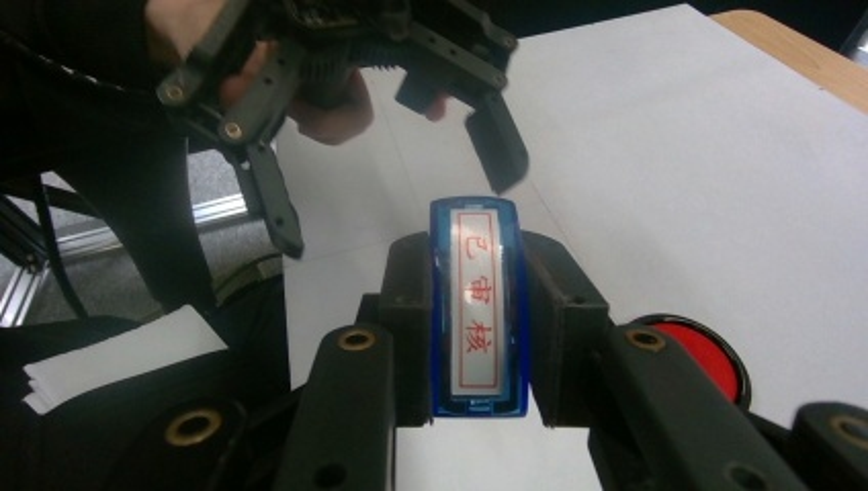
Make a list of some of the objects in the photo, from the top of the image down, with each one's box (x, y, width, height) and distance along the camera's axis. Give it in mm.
- white paper stack: [25, 307, 202, 108]; 315 mm
- red ink pad: [633, 313, 118, 96]; 239 mm

